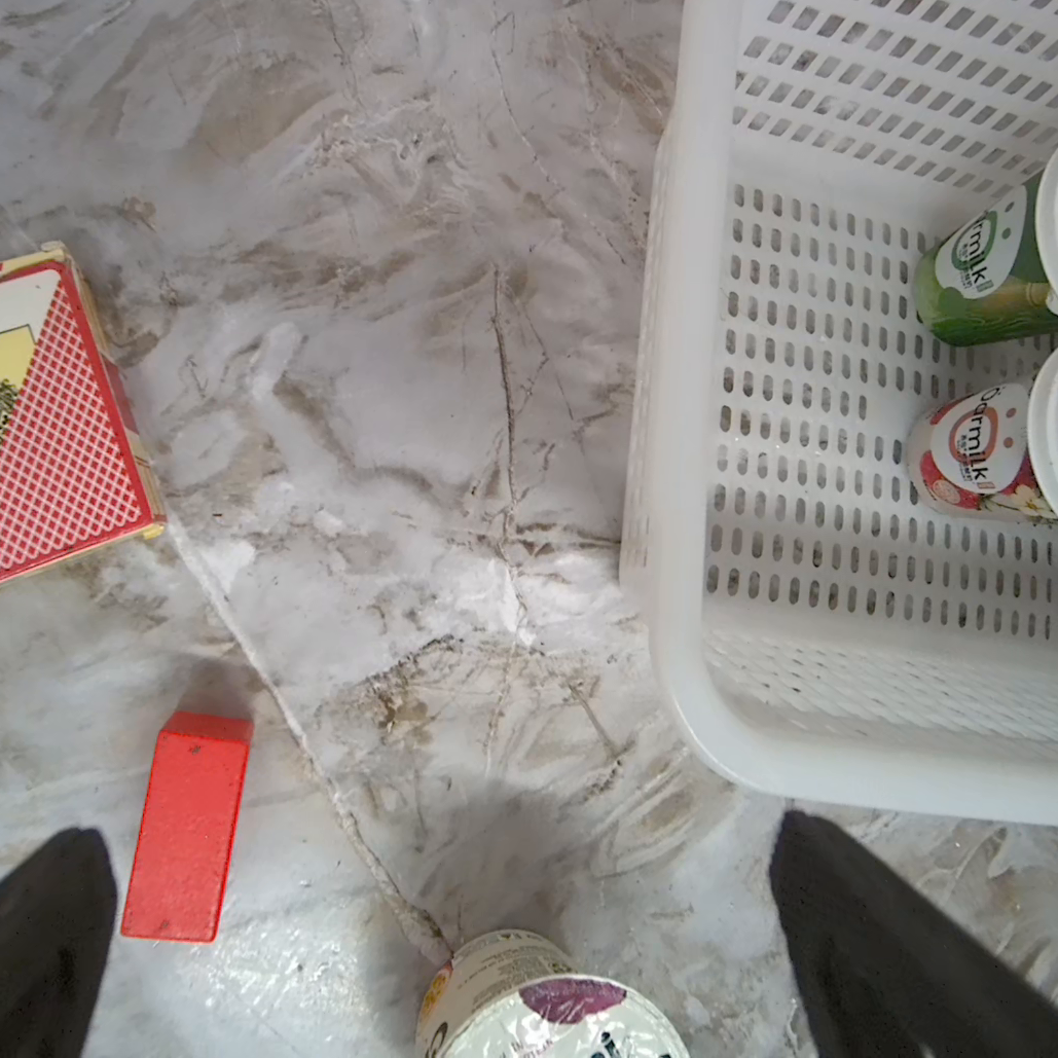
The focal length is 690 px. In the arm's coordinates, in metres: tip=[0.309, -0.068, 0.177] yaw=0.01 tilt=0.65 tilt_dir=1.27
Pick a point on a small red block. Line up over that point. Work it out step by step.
Small red block: pixel (191, 807)
Spot straight below the gripper: (344, 678)
Gap right in the picture ~ -0.047 m
Gap up in the picture ~ -0.031 m
Picture right, in the arm's axes = (cos(yaw), sin(yaw)) = (cos(0.01), sin(0.01)) = (1.000, 0.010)
Picture up, in the arm's axes = (-sin(yaw), cos(yaw)) = (-0.010, 1.000)
Move = gap right * picture right + gap up * picture up = -0.047 * (1.000, 0.010) + (-0.031) * (-0.010, 1.000) = (-0.047, -0.031) m
New position = tip + move = (0.309, -0.068) + (-0.047, -0.031) = (0.262, -0.099) m
Length of the move = sqrt((-0.047)**2 + (-0.031)**2) = 0.056 m
Lined up before the move (within 0.02 m)? 0.056 >= 0.02, so no
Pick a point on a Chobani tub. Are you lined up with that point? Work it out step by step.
Chobani tub: pixel (506, 1004)
Spot straight below the gripper: (344, 678)
Gap right in the picture ~ 0.043 m
Gap up in the picture ~ -0.079 m
Picture right, in the arm's axes = (cos(yaw), sin(yaw)) = (cos(0.01), sin(0.01)) = (1.000, 0.010)
Picture up, in the arm's axes = (-sin(yaw), cos(yaw)) = (-0.010, 1.000)
Move = gap right * picture right + gap up * picture up = 0.043 * (1.000, 0.010) + (-0.079) * (-0.010, 1.000) = (0.044, -0.079) m
New position = tip + move = (0.309, -0.068) + (0.044, -0.079) = (0.353, -0.147) m
Length of the move = sqrt(0.044**2 + (-0.079)**2) = 0.090 m
Lined up (within 0.02 m)? 0.090 >= 0.02, so no
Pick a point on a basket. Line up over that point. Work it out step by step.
Basket: pixel (918, 14)
Spot straight below the gripper: (344, 678)
Gap right in the picture ~ 0.184 m
Gap up in the picture ~ 0.213 m
Picture right, in the arm's axes = (cos(yaw), sin(yaw)) = (cos(0.01), sin(0.01)) = (1.000, 0.010)
Picture up, in the arm's axes = (-sin(yaw), cos(yaw)) = (-0.010, 1.000)
Move = gap right * picture right + gap up * picture up = 0.184 * (1.000, 0.010) + 0.213 * (-0.010, 1.000) = (0.182, 0.215) m
New position = tip + move = (0.309, -0.068) + (0.182, 0.215) = (0.491, 0.147) m
Length of the move = sqrt(0.182**2 + 0.215**2) = 0.282 m
Lined up before the move (within 0.02 m)? 0.282 >= 0.02, so no
